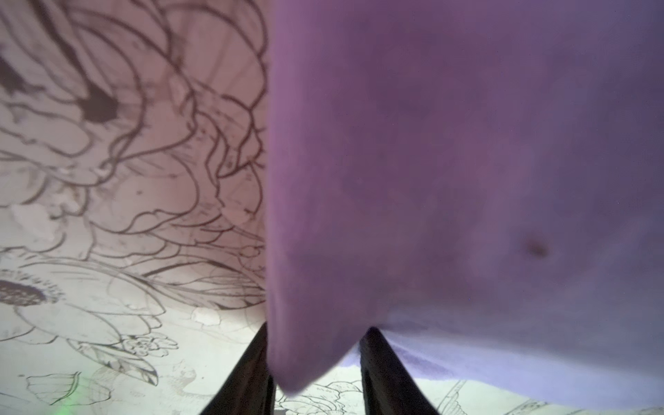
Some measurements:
- How big is the depth gap between the spot at column 166, row 224 and the spot at column 85, row 27?
- 0.025 metres.
- In this picture, how far from the camera is the spot at column 165, row 18?
- I'd estimate 0.040 metres.
- Depth to the spot at column 75, row 154, please.
- I'd say 0.053 metres.
- Range to the spot at column 217, row 206?
- 0.062 metres from the camera.
- Range to the spot at column 218, row 76?
- Roughly 0.045 metres.
